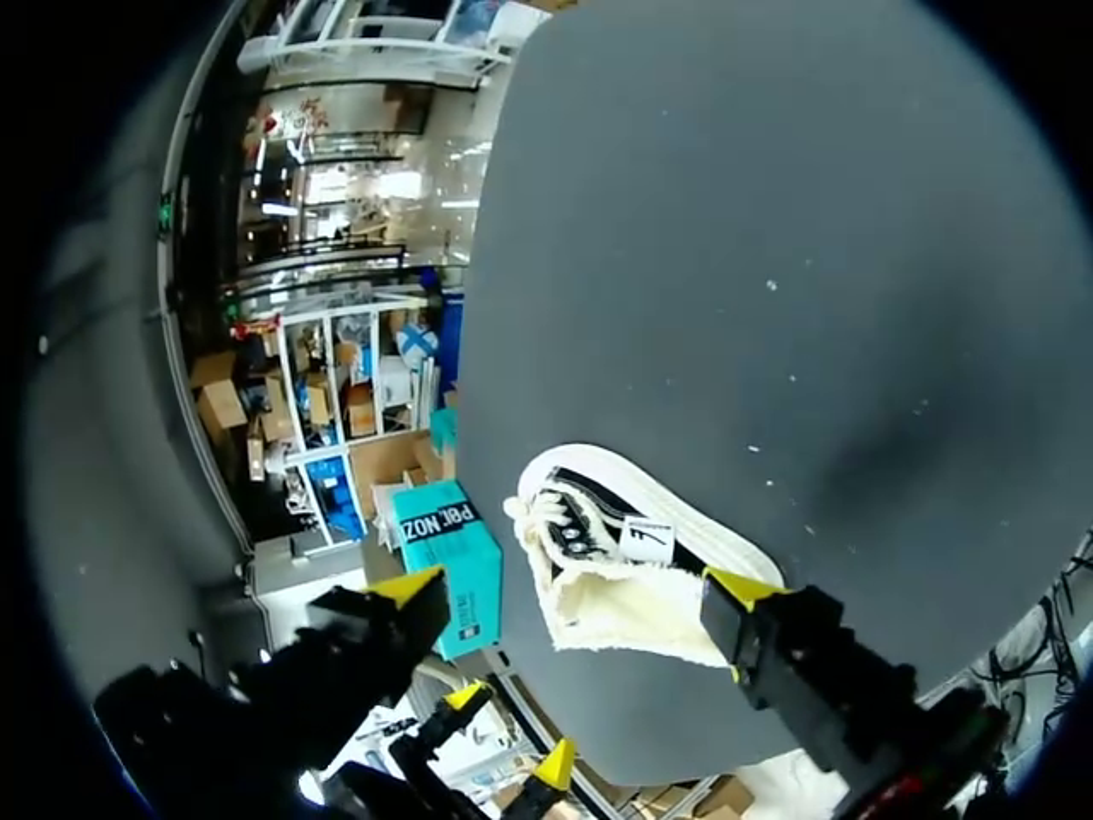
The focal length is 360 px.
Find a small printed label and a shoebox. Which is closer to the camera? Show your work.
Small printed label: at (646, 538), depth ~ 21.9 cm
Shoebox: at (441, 530), depth ~ 59.2 cm
Depths: 21.9 < 59.2
Closer: small printed label
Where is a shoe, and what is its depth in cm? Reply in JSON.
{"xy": [605, 598], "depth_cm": 25.5}
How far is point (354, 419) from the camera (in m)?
2.527
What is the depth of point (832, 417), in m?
0.154
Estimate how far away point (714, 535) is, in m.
0.219
